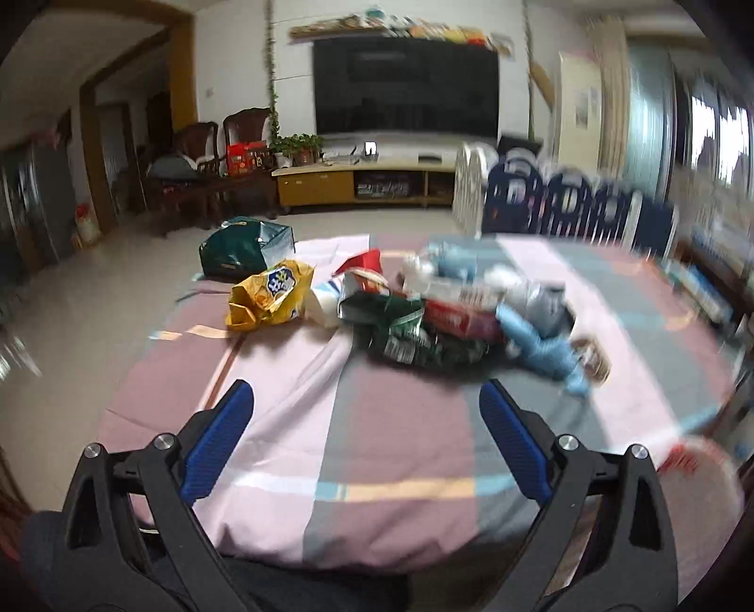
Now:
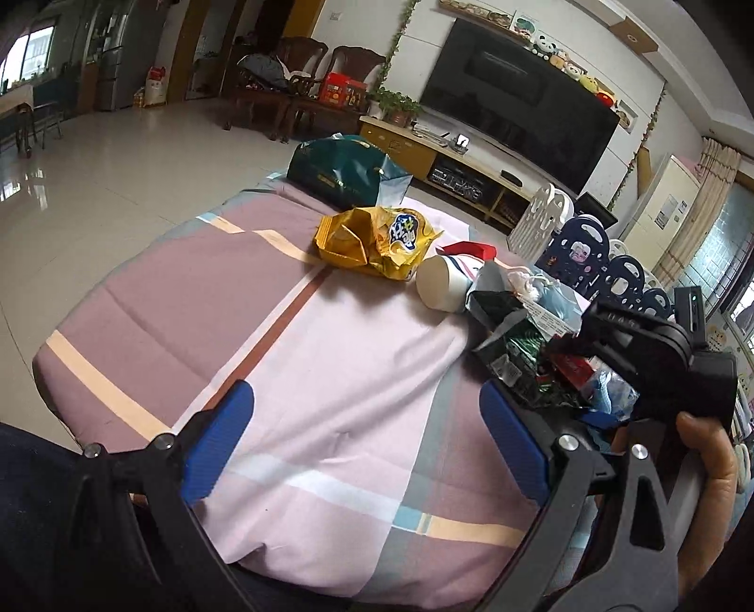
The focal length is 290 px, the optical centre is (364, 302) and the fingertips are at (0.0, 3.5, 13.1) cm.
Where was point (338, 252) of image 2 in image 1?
[238, 322]
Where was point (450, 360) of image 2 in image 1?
[337, 363]
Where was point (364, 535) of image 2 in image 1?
[295, 509]
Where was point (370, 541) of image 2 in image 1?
[300, 512]
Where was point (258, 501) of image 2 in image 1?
[221, 497]
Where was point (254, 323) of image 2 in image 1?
[200, 393]
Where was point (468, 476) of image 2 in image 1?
[375, 447]
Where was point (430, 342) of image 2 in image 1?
[322, 354]
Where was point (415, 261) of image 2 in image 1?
[294, 302]
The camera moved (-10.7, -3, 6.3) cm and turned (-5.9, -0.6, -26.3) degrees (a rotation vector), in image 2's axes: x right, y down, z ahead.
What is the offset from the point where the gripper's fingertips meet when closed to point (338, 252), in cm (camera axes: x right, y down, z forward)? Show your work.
Match in image 1: (238, 322)
Lens distortion: too large to triangulate
Estimated depth ≈ 25.1 cm
Right of the camera = (x - centre x) * depth / focal length = (338 - 364) * 25.1 / 290 = -2.3 cm
Down from the camera = (y - centre y) * depth / focal length = (252 - 302) * 25.1 / 290 = -4.3 cm
Offset = (right, down, depth) - fingertips = (-2.3, -4.3, 25.1) - (0.0, 3.5, 13.1) = (-2.3, -7.8, 12.0) cm
Between the fingers? no
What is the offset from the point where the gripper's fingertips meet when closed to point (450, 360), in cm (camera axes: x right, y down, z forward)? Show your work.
Match in image 1: (337, 363)
Lens distortion: small
With the camera's turn undone = (337, 363) rotated by (5.9, 0.6, 26.3) degrees = (323, 316)
Parallax in x = 323 - 450 = -127 px
Pixels from centre = 323 - 364 = -41 px
Depth = (focal length * move right - pixels from centre * move ahead) / parallax = (290 * (-10.7) - (-41) * 6.3) / (-127) = (-3103 - (-258.3)) / (-127) = -2844.7 / (-127) = 22.4 cm
Right of the camera ≈ 7.0 cm
Down from the camera ≈ 4.7 cm
Offset = (right, down, depth) - fingertips = (7.0, 4.7, 22.4) - (0.0, 3.5, 13.1) = (7.0, 1.2, 9.3) cm
Between the fingers? no
